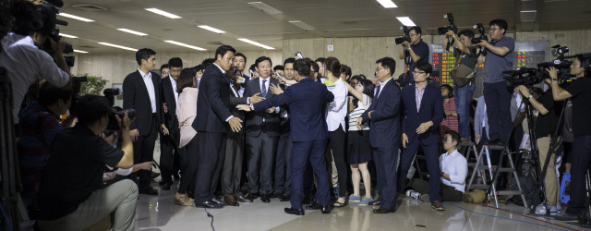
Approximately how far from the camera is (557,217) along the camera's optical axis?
4.67 metres

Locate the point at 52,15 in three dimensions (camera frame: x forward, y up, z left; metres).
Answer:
(2.48, 0.53, 1.28)

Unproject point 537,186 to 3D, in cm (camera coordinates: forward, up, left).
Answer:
(523, -78, -268)

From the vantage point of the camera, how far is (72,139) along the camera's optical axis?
2682 millimetres

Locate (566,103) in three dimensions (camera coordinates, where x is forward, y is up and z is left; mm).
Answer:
(4875, 119, -2790)

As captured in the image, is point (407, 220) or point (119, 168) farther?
point (407, 220)

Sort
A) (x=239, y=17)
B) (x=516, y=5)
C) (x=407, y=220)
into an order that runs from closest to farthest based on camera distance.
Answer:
(x=407, y=220), (x=516, y=5), (x=239, y=17)

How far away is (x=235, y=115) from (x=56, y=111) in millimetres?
2038

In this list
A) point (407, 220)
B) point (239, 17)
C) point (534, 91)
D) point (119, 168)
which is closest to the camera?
point (119, 168)

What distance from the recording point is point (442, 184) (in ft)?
18.5

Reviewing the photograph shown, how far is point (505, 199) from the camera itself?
591 centimetres

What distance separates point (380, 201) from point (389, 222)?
1.78 feet

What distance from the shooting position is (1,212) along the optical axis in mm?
2143

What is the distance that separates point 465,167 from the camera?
5.62m

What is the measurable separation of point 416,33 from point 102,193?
4.51 meters

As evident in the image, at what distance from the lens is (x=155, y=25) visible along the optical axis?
36.7 ft

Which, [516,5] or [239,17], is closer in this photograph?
[516,5]

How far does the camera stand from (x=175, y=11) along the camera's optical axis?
941cm

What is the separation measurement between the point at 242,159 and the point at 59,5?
281cm

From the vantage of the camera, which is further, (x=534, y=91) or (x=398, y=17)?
(x=398, y=17)

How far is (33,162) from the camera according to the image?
285cm

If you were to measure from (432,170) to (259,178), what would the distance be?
6.47 feet

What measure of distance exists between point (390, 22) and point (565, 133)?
569 cm
